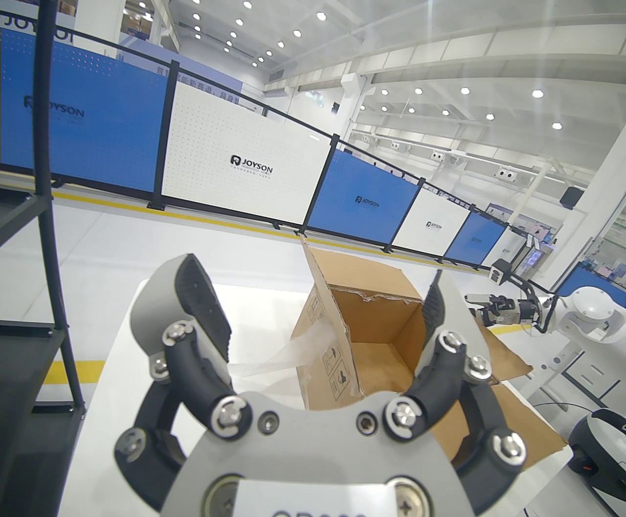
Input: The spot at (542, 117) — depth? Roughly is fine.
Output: About 576 cm.
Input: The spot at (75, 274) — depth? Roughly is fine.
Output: About 118 cm.
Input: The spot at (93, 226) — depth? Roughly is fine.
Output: About 156 cm.
